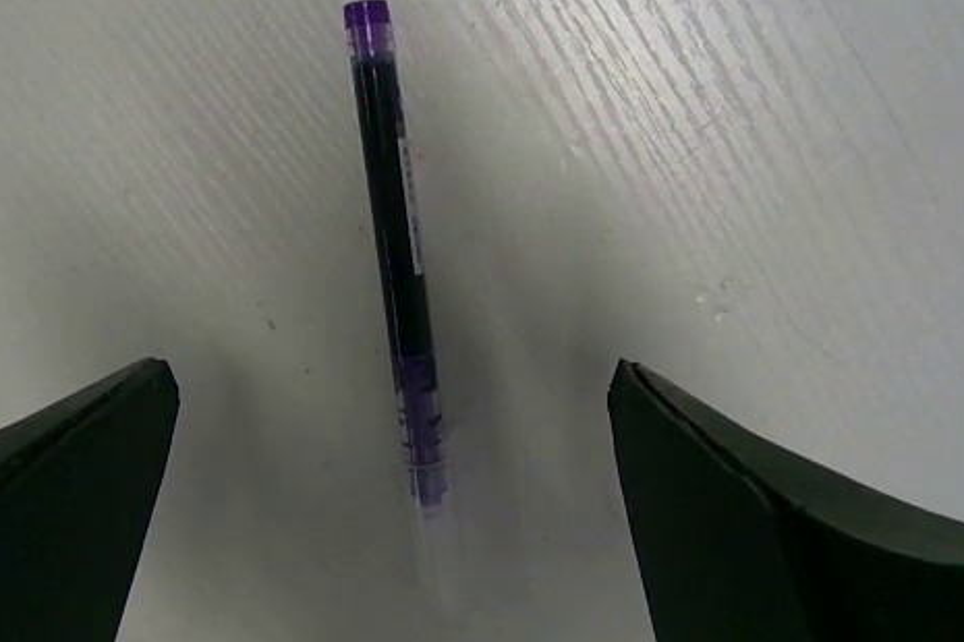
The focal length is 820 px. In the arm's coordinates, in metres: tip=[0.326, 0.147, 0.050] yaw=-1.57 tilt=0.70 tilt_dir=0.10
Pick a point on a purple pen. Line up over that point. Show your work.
Purple pen: at (394, 280)
Spot straight below the gripper: (409, 337)
Gap right in the picture: about -0.003 m
Gap up in the picture: about 0.013 m
Picture right, in the arm's axes = (cos(yaw), sin(yaw)) = (cos(-1.57), sin(-1.57)) = (0.001, -1.000)
Picture up, in the arm's axes = (-sin(yaw), cos(yaw)) = (1.000, 0.001)
Move = gap right * picture right + gap up * picture up = -0.003 * (0.001, -1.000) + 0.013 * (1.000, 0.001) = (0.013, 0.003) m
Goal = tip + move = (0.326, 0.147) + (0.013, 0.003) = (0.339, 0.150) m
Length of the move = sqrt(0.013^2 + 0.003^2) = 0.013 m
Lined up to begin with (within 0.02 m)? 0.013 < 0.02, so yes
